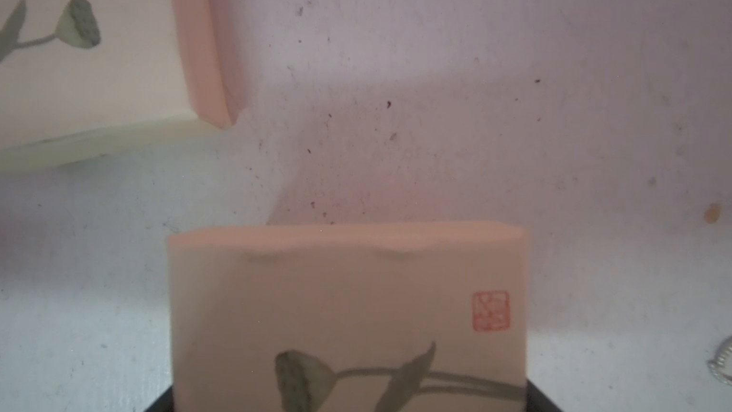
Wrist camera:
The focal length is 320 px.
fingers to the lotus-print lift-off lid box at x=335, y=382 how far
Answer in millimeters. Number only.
17
